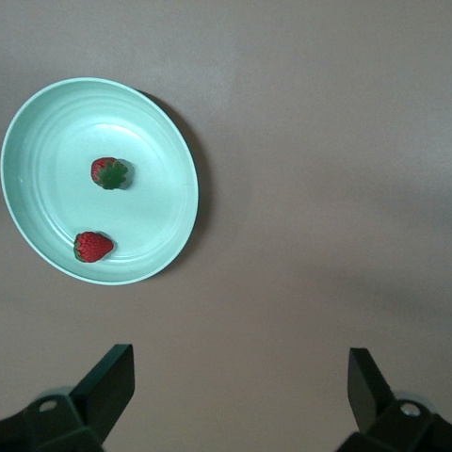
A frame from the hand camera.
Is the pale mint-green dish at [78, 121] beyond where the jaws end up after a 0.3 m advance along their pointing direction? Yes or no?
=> No
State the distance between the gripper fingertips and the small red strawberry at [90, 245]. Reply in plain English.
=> The separation between the fingertips and the small red strawberry at [90, 245] measures 0.263 m.
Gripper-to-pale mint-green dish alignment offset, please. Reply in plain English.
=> Lining the jaws up with the pale mint-green dish requires a translation of 0.170 m to the left and 0.150 m up.
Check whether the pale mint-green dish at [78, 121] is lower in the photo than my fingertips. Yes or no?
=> No.
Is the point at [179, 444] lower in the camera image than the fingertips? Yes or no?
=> Yes.
